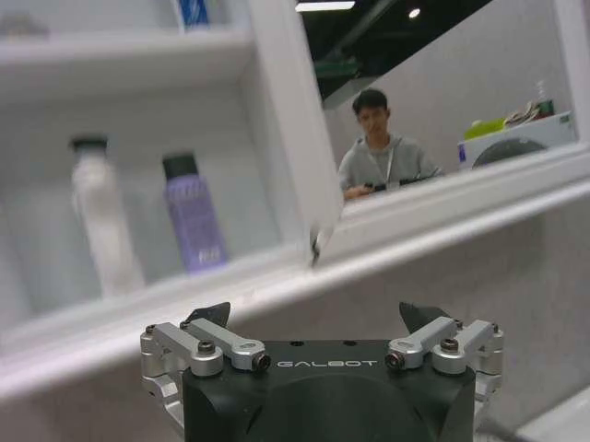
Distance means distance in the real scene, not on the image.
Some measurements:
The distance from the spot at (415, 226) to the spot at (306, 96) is 18.1 centimetres.
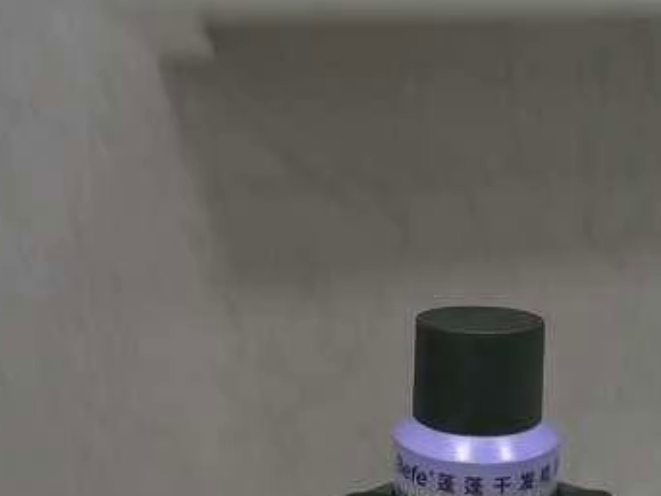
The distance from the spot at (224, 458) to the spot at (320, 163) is 18.0 centimetres.
